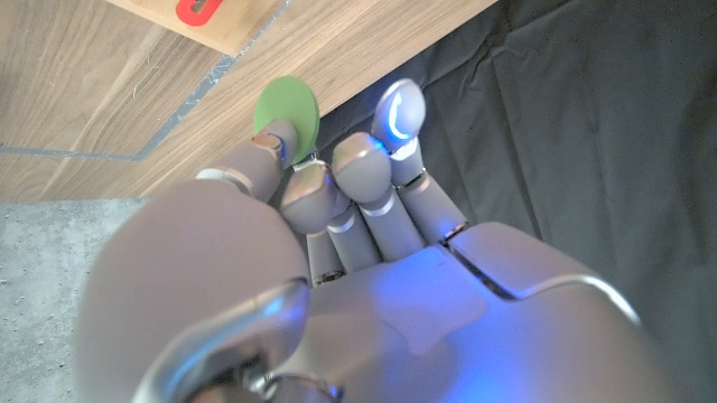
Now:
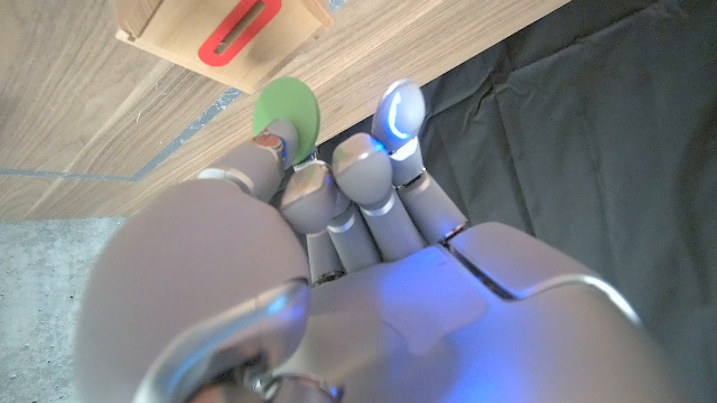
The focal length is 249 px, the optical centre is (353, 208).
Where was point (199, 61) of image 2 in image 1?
[178, 20]
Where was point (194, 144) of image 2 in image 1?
[191, 121]
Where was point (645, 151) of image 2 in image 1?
[646, 109]
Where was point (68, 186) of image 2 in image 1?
[76, 166]
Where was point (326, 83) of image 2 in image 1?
[317, 52]
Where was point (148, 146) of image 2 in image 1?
[147, 122]
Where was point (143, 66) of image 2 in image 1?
[134, 38]
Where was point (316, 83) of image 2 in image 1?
[307, 52]
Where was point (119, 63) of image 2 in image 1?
[109, 34]
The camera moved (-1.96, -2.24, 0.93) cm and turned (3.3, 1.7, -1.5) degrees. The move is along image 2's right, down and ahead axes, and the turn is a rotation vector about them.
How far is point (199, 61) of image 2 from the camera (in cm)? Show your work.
In image 1: (178, 20)
Lens distortion: small, but non-square pixels can throw off triangulation
Estimated depth ≈ 16.3 cm
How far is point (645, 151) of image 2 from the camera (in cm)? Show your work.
In image 1: (646, 109)
Lens distortion: small, but non-square pixels can throw off triangulation
Estimated depth ≈ 39.3 cm
